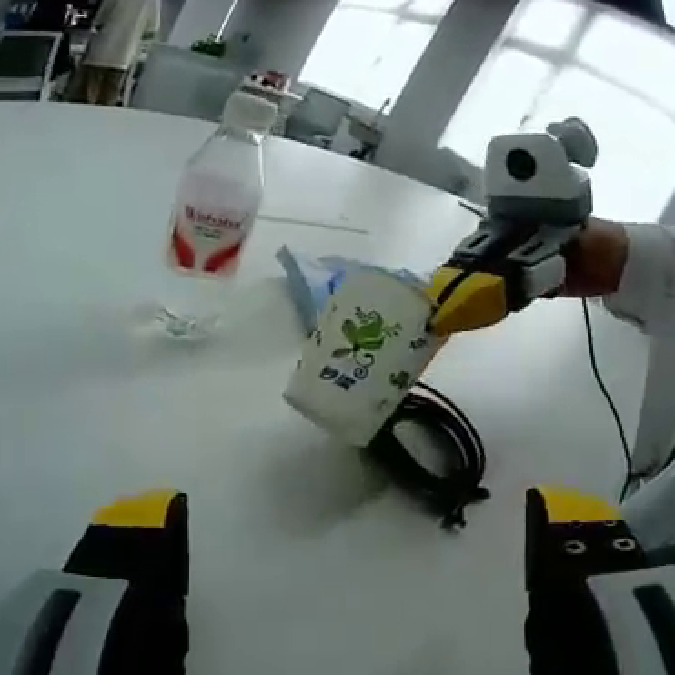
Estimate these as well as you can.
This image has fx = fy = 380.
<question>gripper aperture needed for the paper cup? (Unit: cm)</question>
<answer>6.0cm.</answer>
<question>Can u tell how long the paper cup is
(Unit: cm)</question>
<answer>9.0cm.</answer>
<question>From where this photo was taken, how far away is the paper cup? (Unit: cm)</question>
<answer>19.3cm.</answer>
